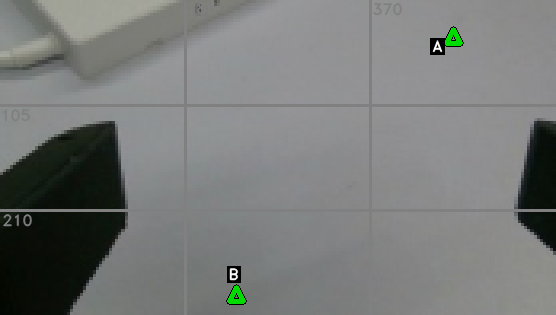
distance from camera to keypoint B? Approx. 17.5 cm
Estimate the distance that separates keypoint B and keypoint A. Approx. 21.2 cm
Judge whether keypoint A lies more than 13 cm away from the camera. Yes
